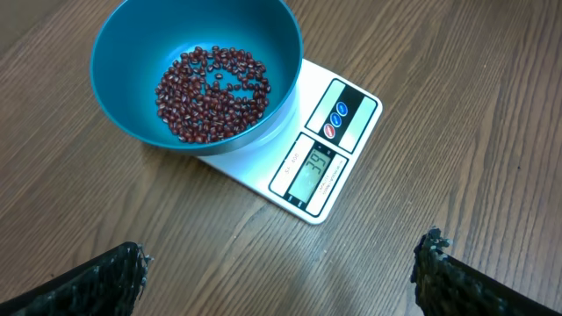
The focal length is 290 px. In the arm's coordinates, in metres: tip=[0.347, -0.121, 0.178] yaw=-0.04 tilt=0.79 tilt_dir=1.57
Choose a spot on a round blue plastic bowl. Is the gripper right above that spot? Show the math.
Round blue plastic bowl: pixel (153, 30)
Going straight down, the gripper lands at: (287, 259)
Gap right in the image ~ -0.126 m
Gap up in the image ~ 0.200 m
Image right, in the arm's axes = (cos(yaw), sin(yaw)) = (cos(-0.04), sin(-0.04)) = (0.999, -0.040)
Image up, in the arm's axes = (-sin(yaw), cos(yaw)) = (0.040, 0.999)
Move = gap right * image right + gap up * image up = -0.126 * (0.999, -0.040) + 0.200 * (0.040, 0.999) = (-0.118, 0.205) m
Target = tip + move = (0.347, -0.121) + (-0.118, 0.205) = (0.229, 0.084) m
Distance to move = sqrt((-0.118)**2 + 0.205**2) = 0.237 m
Lined up (within 0.02 m)? 0.237 >= 0.02, so no
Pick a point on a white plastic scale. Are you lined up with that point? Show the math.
White plastic scale: pixel (293, 166)
Going straight down, the gripper lands at: (287, 259)
Gap right in the image ~ 0.006 m
Gap up in the image ~ 0.085 m
Image right, in the arm's axes = (cos(yaw), sin(yaw)) = (cos(-0.04), sin(-0.04)) = (0.999, -0.040)
Image up, in the arm's axes = (-sin(yaw), cos(yaw)) = (0.040, 0.999)
Move = gap right * image right + gap up * image up = 0.006 * (0.999, -0.040) + 0.085 * (0.040, 0.999) = (0.009, 0.085) m
Target = tip + move = (0.347, -0.121) + (0.009, 0.085) = (0.356, -0.036) m
Distance to move = sqrt(0.009**2 + 0.085**2) = 0.085 m
Lined up (within 0.02 m)? 0.085 >= 0.02, so no
